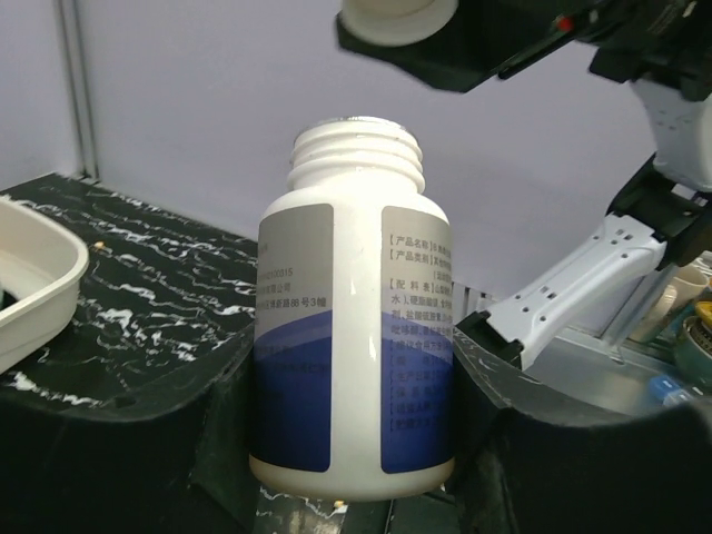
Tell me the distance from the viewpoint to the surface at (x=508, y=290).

About 29.6 inches

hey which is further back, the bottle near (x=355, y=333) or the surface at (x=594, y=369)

The surface at (x=594, y=369)

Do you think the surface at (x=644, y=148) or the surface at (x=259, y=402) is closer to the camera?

The surface at (x=259, y=402)

